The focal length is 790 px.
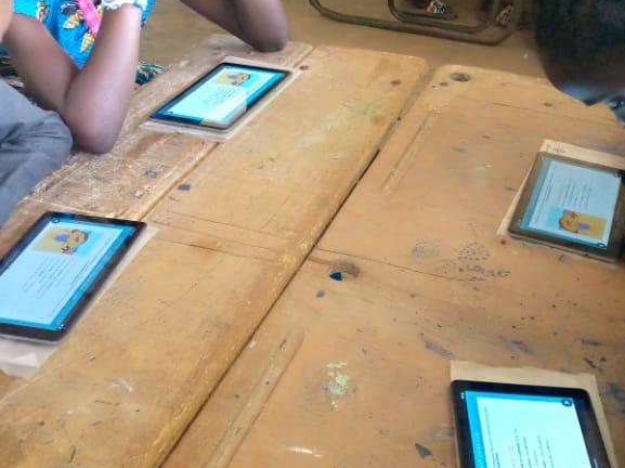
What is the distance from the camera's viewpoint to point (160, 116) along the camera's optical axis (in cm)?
141

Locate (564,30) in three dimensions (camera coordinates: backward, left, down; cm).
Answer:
(-113, -37, -30)

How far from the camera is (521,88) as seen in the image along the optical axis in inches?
61.3

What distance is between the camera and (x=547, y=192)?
1.22m

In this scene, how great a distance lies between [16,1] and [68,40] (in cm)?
18

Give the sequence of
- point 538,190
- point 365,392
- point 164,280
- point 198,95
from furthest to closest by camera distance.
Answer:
point 198,95, point 538,190, point 164,280, point 365,392

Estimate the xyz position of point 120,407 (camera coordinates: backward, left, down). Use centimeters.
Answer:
(-82, 20, 18)

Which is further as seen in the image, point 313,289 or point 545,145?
point 545,145

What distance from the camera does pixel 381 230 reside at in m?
1.13

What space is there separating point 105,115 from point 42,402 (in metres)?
0.60

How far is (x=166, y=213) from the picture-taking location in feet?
3.77

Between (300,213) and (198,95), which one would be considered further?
(198,95)

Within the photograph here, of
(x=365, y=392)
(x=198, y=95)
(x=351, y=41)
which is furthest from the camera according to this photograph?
(x=351, y=41)

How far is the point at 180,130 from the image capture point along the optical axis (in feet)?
4.52

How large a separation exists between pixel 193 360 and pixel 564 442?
15.9 inches

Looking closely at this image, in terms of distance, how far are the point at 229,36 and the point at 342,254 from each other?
36.0 inches

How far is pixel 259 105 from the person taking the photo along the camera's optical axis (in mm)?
1462

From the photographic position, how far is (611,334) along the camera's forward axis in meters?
0.95

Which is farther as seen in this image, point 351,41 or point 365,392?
point 351,41

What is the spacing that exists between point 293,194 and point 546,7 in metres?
0.47

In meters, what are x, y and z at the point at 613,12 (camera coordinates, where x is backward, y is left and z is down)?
(-1.06, -0.41, -0.30)

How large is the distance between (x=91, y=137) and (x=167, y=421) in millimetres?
634

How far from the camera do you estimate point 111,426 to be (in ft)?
2.62
